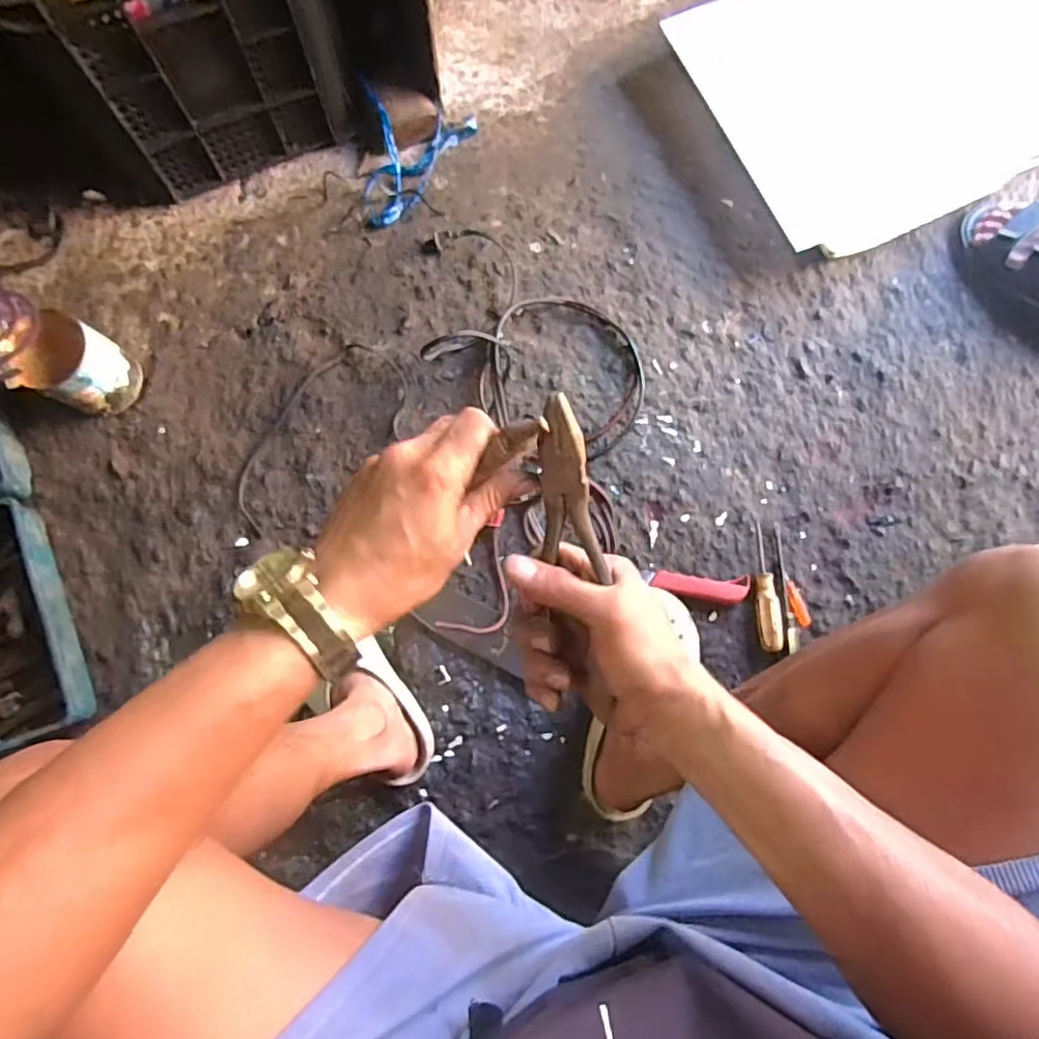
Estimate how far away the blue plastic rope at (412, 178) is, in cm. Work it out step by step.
Edge pixels: (370, 85), (371, 230)
True span ≈ 21.0 cm
Apparent span = √((371 − 370)² + (230 − 85)²) = 145 px
Focal length ≈ 620 px
Depth = focal length × true span ÷ apparent span = 620 × 21.0 ÷ 145 = 89.8 cm
